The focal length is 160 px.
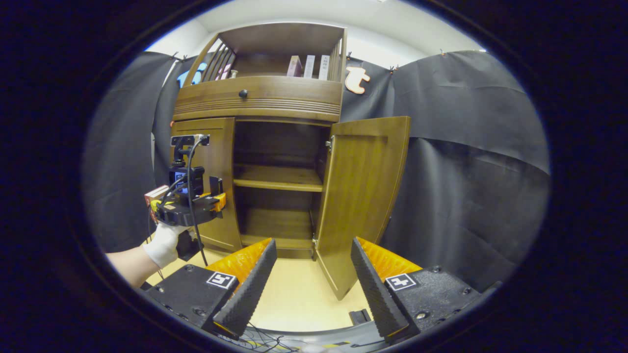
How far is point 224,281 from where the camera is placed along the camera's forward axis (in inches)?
2.39

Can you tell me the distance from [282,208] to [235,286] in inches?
34.60

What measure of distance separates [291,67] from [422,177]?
0.95 meters

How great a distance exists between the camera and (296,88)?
37.5 cm

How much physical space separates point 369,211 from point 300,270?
1.555 ft

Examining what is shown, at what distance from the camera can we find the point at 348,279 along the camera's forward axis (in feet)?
0.97

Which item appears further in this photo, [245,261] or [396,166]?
[396,166]

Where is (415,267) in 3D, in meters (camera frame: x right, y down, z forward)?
(0.072, 0.072, 0.078)

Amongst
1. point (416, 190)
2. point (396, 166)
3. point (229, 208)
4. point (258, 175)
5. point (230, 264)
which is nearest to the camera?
point (230, 264)

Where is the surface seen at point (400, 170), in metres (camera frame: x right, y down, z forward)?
(0.102, -0.014, 0.168)

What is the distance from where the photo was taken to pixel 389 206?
18.3 centimetres

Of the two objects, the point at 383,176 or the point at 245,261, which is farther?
the point at 383,176

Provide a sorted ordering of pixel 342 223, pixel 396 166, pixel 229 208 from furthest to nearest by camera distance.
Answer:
1. pixel 229 208
2. pixel 342 223
3. pixel 396 166

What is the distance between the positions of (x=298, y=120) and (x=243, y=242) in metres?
0.55

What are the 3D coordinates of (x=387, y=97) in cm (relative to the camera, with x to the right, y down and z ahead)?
(56.4, -74.0, 96.9)

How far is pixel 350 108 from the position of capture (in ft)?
3.10

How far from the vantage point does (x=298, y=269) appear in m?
0.53

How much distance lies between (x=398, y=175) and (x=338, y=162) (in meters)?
0.22

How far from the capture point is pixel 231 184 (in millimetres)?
432

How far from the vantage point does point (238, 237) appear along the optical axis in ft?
1.63

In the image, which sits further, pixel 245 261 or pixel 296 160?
pixel 296 160

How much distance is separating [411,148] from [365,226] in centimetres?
86.9

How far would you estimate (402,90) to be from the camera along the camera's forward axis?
33.29 inches
